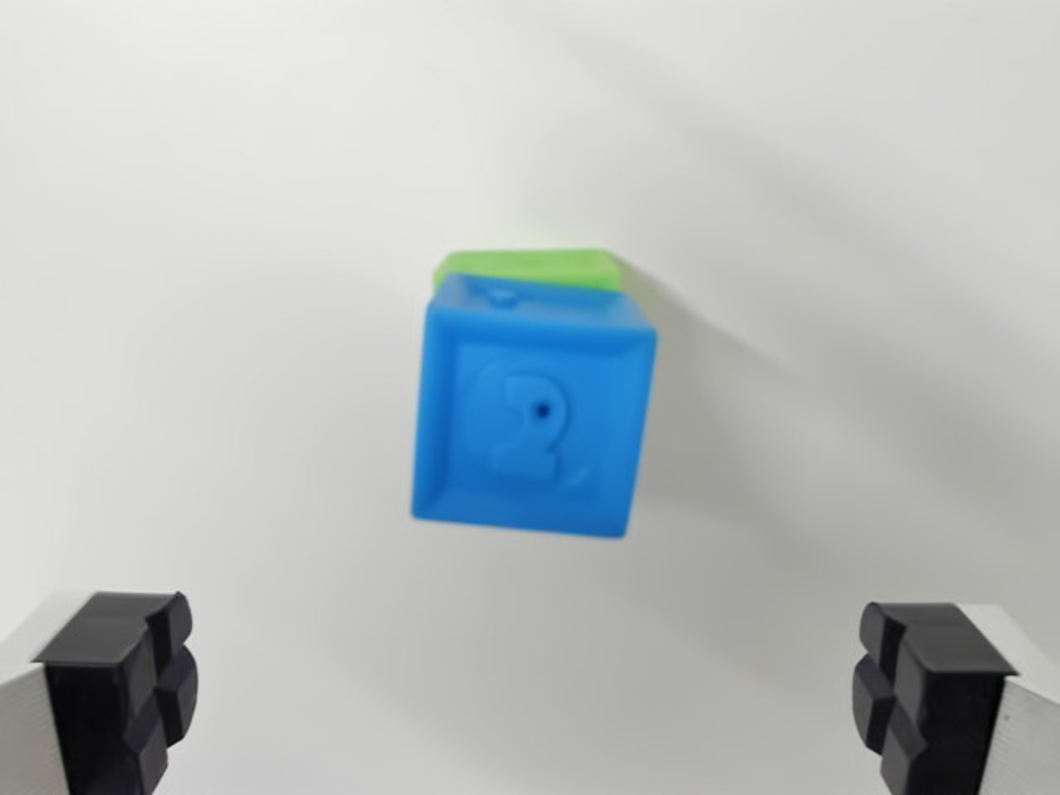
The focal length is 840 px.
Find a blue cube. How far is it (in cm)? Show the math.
Position in the image: (535, 385)
Edge pixels: (421, 393), (645, 418)
Span in pixels = √((645 − 421)² + (418 − 393)²) = 225 px
True span ≈ 5.2 cm
Distance = focal length × true span / span in pixels = 840 × 5.2 / 225 = 19.4 cm
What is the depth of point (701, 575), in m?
0.322
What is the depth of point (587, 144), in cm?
27.8
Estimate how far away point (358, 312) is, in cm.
29.2
